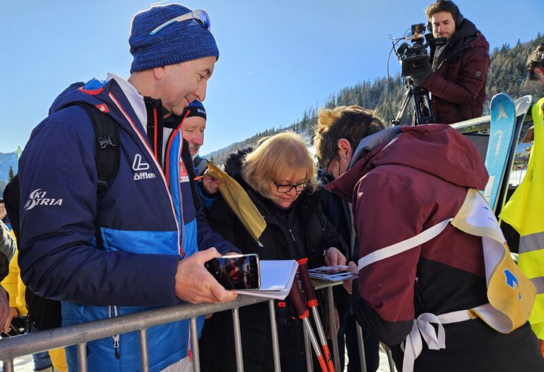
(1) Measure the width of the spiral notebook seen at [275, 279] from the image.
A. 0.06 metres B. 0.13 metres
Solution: B.
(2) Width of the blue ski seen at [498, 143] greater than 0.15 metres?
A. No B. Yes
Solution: A.
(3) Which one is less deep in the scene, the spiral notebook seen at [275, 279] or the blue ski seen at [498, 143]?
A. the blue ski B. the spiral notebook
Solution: B.
